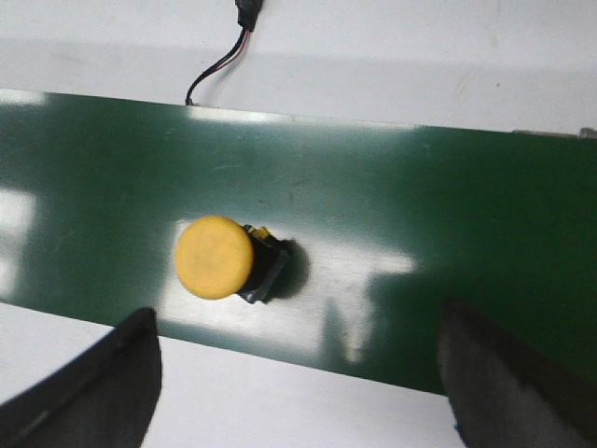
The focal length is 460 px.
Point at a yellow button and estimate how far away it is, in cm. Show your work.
Pixel: (215, 249)
Edge pixels: (214, 216), (214, 298)
Span in the image = 298 - 216 = 82 px
Real span ≈ 3.6 cm
Distance = focal length · real span / span in the image = 460 · 3.6 / 82 = 20.2 cm
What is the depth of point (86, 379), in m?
0.081
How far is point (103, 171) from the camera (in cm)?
31.1
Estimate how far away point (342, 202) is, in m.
0.269
